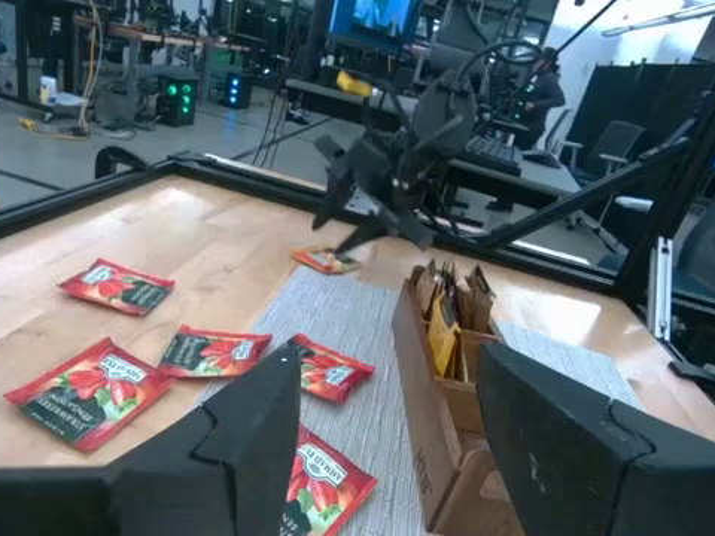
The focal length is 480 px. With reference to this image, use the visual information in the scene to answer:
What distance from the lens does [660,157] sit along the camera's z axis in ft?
2.14

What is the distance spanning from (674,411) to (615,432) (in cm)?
46.4

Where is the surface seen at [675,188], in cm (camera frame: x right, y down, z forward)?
(41.3, -10.4, 63.8)

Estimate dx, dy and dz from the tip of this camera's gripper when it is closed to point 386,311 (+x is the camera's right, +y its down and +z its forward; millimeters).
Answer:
(22, 23, 369)

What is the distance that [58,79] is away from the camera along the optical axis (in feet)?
11.23

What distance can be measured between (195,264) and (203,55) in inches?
151.90

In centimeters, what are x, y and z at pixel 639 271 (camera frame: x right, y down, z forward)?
(38.7, 0.5, 67.2)

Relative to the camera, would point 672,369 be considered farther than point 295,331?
Yes

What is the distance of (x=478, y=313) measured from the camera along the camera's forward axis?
0.38 metres

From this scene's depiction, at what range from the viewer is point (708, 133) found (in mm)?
608

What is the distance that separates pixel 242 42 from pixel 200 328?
417.4 centimetres

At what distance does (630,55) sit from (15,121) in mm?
4022

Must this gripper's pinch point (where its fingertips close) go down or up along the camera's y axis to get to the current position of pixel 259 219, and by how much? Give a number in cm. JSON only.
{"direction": "up", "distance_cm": 8.2}

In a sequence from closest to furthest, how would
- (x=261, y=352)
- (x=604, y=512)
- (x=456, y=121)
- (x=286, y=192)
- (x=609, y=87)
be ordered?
1. (x=604, y=512)
2. (x=261, y=352)
3. (x=456, y=121)
4. (x=286, y=192)
5. (x=609, y=87)

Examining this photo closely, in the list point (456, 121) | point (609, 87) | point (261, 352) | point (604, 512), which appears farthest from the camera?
point (609, 87)

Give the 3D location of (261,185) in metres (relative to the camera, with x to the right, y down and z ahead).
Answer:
(-0.142, -0.122, 0.708)

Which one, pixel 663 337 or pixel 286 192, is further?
pixel 286 192

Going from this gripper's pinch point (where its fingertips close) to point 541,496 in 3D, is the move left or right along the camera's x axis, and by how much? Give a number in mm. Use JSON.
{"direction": "right", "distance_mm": 24}

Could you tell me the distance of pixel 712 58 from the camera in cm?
281.3

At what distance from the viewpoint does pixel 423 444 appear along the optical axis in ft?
0.98

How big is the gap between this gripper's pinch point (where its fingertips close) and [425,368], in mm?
230

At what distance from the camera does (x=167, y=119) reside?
11.515 ft

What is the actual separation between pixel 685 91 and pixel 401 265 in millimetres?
2975

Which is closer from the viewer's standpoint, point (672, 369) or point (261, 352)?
point (261, 352)

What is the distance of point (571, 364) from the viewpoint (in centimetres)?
47.3

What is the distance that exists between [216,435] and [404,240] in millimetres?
626

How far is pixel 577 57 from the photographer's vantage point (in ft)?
11.10
